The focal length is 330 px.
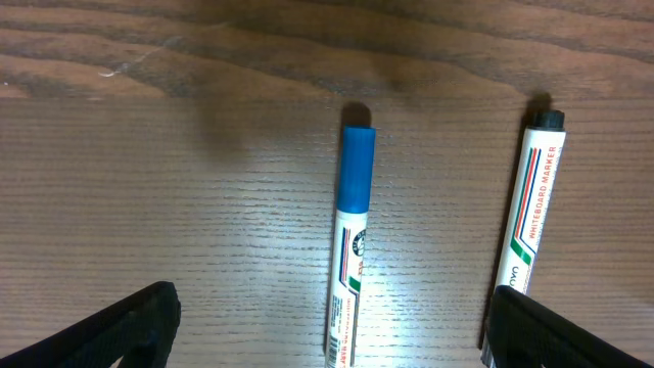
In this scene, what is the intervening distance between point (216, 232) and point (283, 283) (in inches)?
1.76

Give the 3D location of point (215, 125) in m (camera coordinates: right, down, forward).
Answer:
(-0.054, -0.028, 0.156)

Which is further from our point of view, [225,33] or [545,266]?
[545,266]

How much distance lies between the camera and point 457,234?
0.571 feet

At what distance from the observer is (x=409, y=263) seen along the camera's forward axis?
17.7 centimetres

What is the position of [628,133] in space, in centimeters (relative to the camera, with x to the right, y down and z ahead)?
(14.9, -2.5, 16.3)

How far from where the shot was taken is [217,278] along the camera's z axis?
0.576ft

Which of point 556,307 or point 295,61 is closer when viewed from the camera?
point 295,61

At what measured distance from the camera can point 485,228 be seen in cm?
17.4

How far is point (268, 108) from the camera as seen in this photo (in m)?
0.155

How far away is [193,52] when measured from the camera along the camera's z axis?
14.7 cm

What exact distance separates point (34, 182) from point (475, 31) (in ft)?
0.727

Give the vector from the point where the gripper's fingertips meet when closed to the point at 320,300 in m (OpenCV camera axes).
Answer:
(-0.004, 0.029, 0.086)

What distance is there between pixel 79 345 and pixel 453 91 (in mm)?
159

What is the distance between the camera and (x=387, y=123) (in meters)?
0.158

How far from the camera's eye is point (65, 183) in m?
0.161

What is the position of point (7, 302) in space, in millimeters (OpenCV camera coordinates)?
(-172, 63, 176)

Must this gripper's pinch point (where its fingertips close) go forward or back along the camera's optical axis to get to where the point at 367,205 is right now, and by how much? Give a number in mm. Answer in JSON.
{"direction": "forward", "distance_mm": 59}

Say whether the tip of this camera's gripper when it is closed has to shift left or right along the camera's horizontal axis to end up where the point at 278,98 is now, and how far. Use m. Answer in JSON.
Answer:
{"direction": "left", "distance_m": 0.023}

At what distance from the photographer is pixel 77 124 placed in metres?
0.154

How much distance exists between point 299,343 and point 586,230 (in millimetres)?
169

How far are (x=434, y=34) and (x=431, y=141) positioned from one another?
0.049m

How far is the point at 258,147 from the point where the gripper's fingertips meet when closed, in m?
0.088

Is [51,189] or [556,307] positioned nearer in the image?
[51,189]

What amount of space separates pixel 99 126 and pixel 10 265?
0.301 feet
